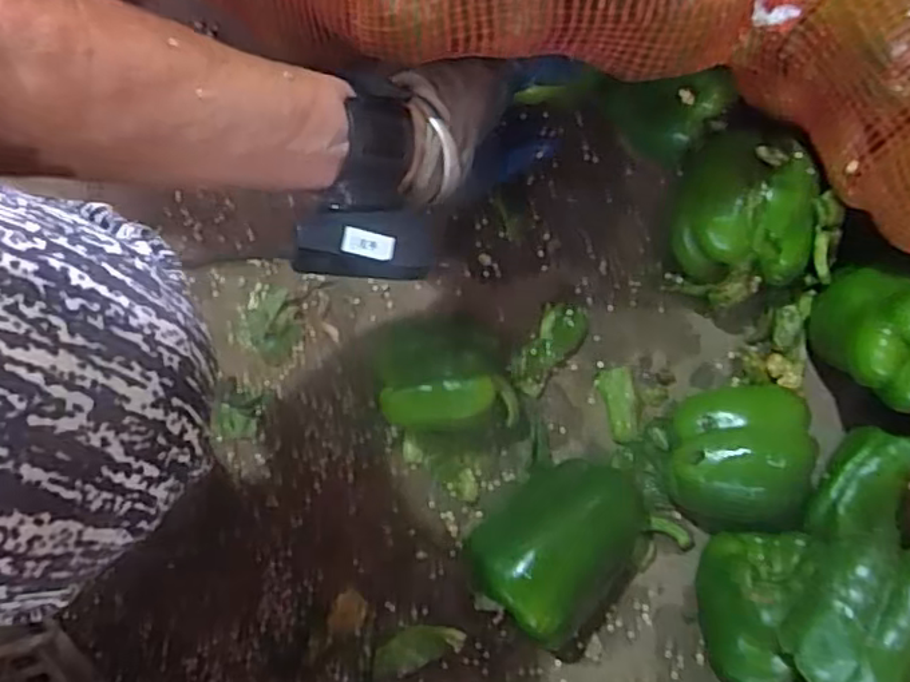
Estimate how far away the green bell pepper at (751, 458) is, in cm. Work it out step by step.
Edge pixels: (666, 460), (817, 460)
Physical size ≈ 9.9 cm
Size in the image = 817 - 666 = 151 px
Focal length ≈ 750 px
Depth = focal length · physical size / size in the image = 750 · 9.9 / 151 = 49.2 cm
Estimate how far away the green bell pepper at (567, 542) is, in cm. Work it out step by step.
Edge pixels: (630, 476), (505, 612)
Physical size ≈ 12.0 cm
Size in the image = √((630 - 505)² + (612 - 476)²) = 185 px
Depth = focal length · physical size / size in the image = 750 · 12.0 / 185 = 48.6 cm
